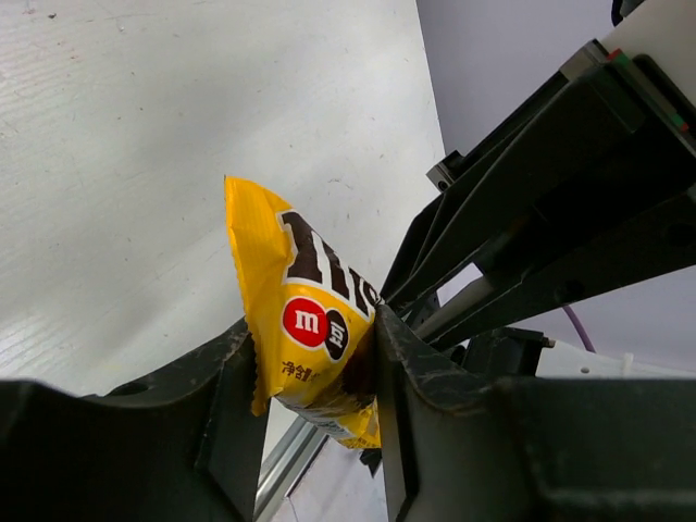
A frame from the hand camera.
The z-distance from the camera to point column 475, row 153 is 18cm.
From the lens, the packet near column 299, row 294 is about 11cm away.
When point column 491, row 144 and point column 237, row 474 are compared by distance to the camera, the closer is point column 237, row 474.
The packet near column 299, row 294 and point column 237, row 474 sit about 4cm from each other.
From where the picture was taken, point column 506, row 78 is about 52cm away.
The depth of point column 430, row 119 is 51cm.
